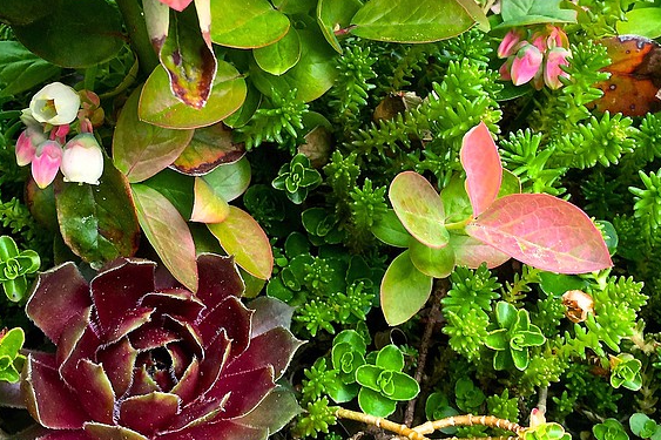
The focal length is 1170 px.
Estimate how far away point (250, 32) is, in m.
0.31
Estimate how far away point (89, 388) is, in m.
0.30
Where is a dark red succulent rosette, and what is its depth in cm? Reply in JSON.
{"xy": [152, 373], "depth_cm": 31.4}
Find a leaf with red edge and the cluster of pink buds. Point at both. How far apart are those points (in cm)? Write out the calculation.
Leaf with red edge: at (543, 234), depth ≈ 31.4 cm
Cluster of pink buds: at (55, 133), depth ≈ 31.5 cm
Gap in the image plane ≈ 13.4 cm
Depth gap = 31.5 − 31.4 = 0.1 cm
Straight-line distance = √(gap in the image plane² + depth gap²) = √(13.4² + 0.1²) = 13.4 cm
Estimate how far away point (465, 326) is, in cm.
33.1
